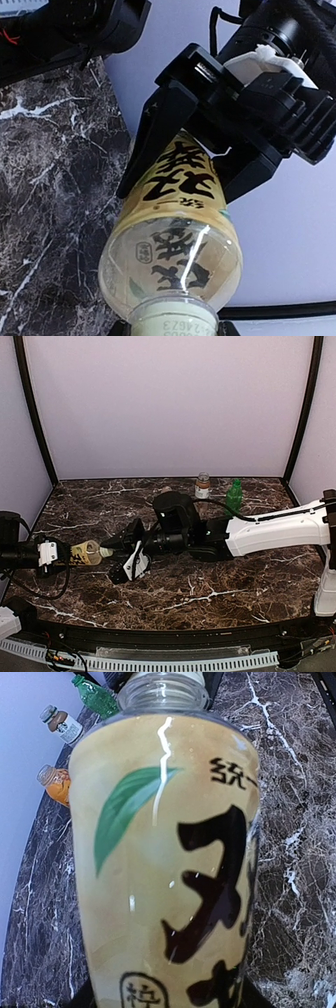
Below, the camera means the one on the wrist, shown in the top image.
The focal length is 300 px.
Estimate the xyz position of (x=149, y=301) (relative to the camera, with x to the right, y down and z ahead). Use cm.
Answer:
(-0.6, 4.2, 8.7)

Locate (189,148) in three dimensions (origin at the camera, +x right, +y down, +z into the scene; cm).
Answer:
(1.2, -1.1, 17.4)

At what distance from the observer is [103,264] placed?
0.11 m

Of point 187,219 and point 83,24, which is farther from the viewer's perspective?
point 83,24

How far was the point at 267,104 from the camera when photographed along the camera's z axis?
106mm

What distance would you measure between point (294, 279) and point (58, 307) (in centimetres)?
57.1

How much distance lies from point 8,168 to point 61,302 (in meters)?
0.17

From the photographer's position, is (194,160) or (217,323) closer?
(217,323)

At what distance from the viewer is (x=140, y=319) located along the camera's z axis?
0.271 feet

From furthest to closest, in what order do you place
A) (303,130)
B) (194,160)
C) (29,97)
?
(29,97) > (194,160) > (303,130)

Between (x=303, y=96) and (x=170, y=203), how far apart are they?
6.6 centimetres

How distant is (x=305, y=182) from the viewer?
0.53 meters

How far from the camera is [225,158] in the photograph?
19.2cm

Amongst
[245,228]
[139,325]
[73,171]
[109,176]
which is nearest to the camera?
[139,325]

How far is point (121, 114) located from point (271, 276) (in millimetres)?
514

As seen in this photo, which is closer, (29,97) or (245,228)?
(29,97)

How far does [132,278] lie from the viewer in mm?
102

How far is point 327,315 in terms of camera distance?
25.14 inches

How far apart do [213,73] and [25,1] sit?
29.9 cm

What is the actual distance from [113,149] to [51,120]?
0.466 feet

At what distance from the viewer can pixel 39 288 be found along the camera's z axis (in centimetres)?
28.8

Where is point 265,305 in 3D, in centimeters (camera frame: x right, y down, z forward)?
(26.8, 37.4, 71.7)

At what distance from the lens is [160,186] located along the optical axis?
13.0cm
